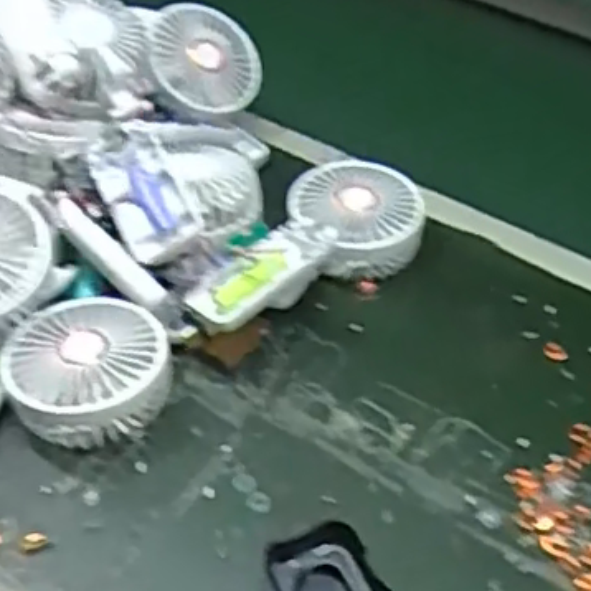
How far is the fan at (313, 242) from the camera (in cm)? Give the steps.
Endpoints: (183, 297), (426, 212)
Real size ≈ 16.8 cm
Size in the image = √((426 − 183)² + (297 − 212)²) = 257 px
Focal length ≈ 920 px
Distance = focal length × real size ÷ size in the image = 920 × 16.8 ÷ 257 = 60.1 cm
